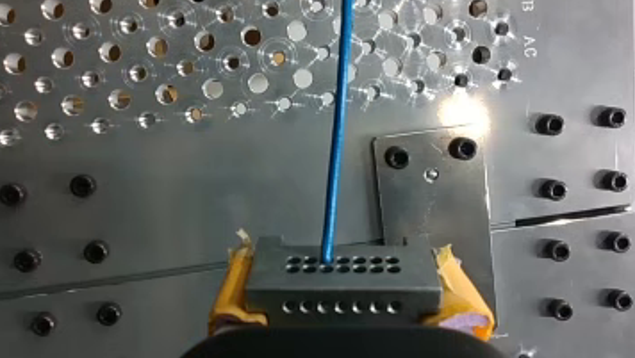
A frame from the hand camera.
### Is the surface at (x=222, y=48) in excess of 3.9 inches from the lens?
Yes

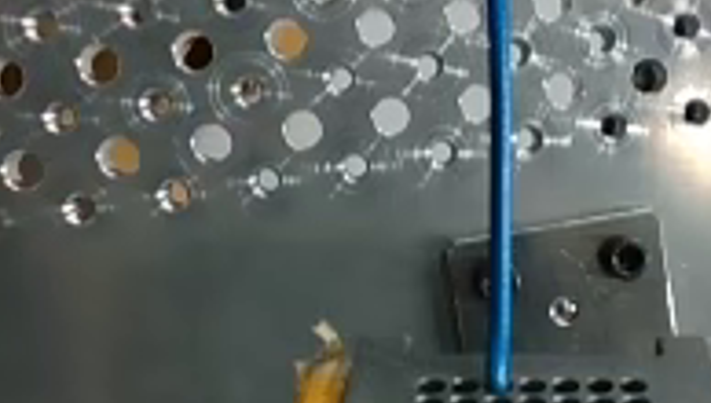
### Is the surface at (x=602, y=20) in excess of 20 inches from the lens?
No

